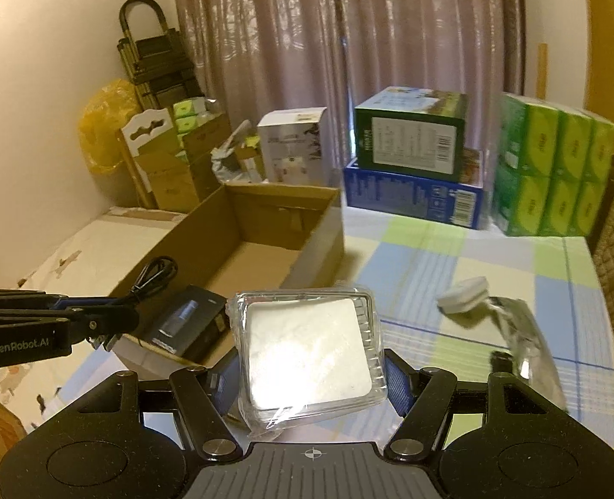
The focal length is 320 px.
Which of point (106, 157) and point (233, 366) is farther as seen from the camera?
point (106, 157)

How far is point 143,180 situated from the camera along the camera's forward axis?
1.380 metres

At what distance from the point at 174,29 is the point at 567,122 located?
215.9cm

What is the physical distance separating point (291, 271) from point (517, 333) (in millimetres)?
288

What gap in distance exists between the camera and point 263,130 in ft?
2.138

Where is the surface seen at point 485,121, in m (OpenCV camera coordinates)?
(0.823, -0.616, 1.248)

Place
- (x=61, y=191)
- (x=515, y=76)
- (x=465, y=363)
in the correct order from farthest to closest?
(x=61, y=191)
(x=515, y=76)
(x=465, y=363)

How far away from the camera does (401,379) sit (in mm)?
101

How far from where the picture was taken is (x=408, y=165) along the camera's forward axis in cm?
56.4

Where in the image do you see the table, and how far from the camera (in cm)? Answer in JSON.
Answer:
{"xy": [485, 260], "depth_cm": 49.7}

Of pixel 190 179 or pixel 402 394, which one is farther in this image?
pixel 190 179

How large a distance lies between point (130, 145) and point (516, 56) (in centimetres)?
179.3

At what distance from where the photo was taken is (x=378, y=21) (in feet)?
3.946

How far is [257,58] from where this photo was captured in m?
1.548

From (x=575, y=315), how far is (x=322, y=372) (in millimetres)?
487

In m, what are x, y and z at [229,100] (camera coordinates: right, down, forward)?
(-0.479, -0.927, 1.795)

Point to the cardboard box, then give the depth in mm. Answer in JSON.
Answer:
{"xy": [322, 243], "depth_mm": 428}

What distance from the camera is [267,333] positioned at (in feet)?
0.426

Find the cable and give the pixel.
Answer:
(152, 275)

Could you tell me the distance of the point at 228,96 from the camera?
177.6 cm
